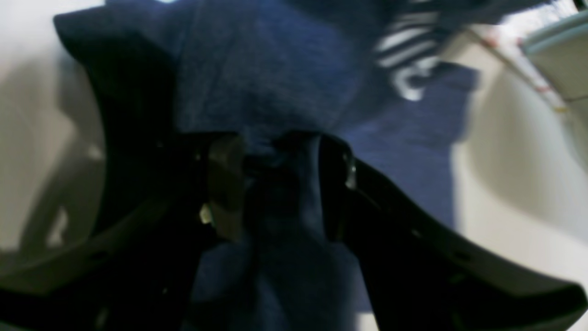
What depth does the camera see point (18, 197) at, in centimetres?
10.9 cm
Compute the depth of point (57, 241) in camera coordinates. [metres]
0.111 m
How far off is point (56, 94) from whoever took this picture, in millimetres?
119 mm
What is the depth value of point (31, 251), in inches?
4.2 in
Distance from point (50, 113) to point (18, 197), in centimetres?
4.0 cm
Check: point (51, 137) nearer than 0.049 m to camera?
No
